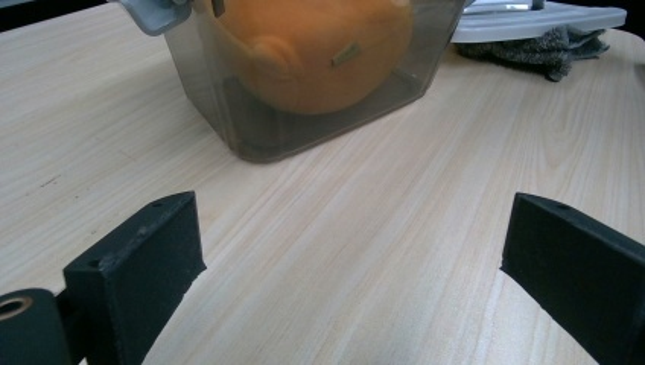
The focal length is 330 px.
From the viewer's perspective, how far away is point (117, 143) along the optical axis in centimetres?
24.3

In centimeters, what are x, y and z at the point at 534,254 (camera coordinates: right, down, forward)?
(5.1, 1.7, 7.9)

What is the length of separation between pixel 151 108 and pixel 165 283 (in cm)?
24.2

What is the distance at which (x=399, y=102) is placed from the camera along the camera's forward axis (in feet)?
0.923

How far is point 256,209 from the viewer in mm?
209

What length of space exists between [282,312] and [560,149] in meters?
0.250

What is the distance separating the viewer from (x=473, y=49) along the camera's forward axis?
0.356 meters

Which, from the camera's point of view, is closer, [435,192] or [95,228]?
[95,228]

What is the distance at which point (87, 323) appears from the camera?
5.8 centimetres

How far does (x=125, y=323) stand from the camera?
0.202 feet

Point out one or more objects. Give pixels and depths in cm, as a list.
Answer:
- container (228, 99): 19.4 cm

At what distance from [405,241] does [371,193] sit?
4.0 centimetres

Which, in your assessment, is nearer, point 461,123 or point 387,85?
point 387,85

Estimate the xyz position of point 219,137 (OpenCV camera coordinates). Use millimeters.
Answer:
(-76, -33, 245)

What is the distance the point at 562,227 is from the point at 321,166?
6.90 inches

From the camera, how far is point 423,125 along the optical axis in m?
0.276

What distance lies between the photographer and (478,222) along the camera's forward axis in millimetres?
210

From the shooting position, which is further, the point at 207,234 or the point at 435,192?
the point at 435,192
